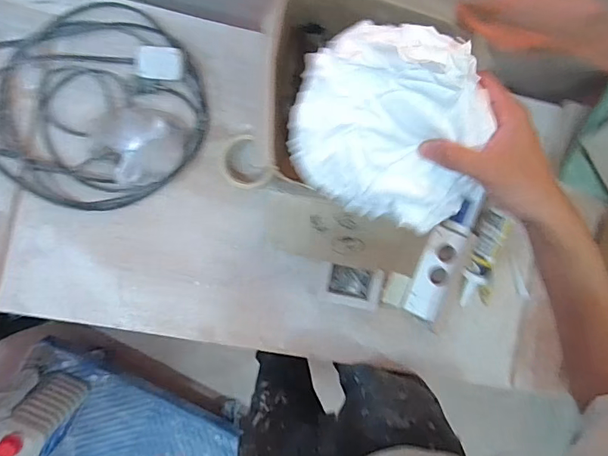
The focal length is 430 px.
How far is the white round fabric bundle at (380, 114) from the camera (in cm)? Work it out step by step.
Edge pixels: (417, 24), (417, 233)
Physical size ≈ 18.1 cm
Size in the image = 233 - 24 = 209 px
Distance = focal length · physical size / size in the image = 430 · 18.1 / 209 = 37.2 cm
